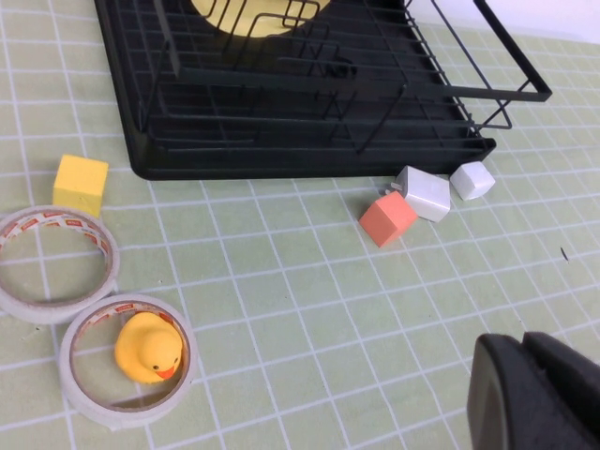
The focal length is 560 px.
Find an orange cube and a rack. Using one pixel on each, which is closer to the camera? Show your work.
Orange cube: at (390, 216), depth ~ 55.3 cm
Rack: at (325, 108), depth ~ 64.8 cm
Depths: 55.3 < 64.8
Closer to the camera: orange cube
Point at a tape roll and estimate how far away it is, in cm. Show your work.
Pixel: (117, 417)
Edge pixels: (96, 422), (157, 300)
Span in pixels = sqrt((157 - 96)**2 + (422 - 300)**2) = 136 px
Physical span ~ 9.4 cm
Depth = focal length * physical span / span in pixels = 560 * 9.4 / 136 = 38.7 cm
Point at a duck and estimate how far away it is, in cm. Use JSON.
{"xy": [148, 346], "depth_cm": 39.1}
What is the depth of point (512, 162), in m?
0.75
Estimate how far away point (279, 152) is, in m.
0.55
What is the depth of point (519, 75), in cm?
90.3
